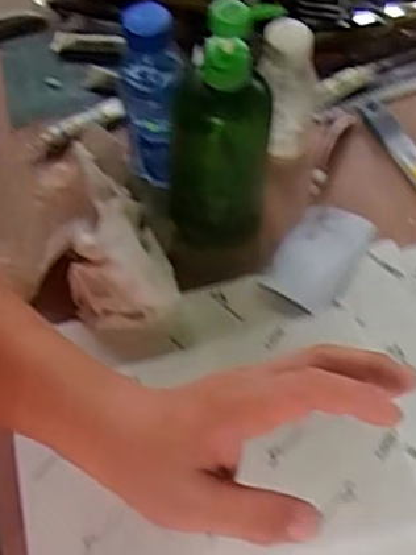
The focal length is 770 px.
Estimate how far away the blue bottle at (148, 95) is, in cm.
69.7
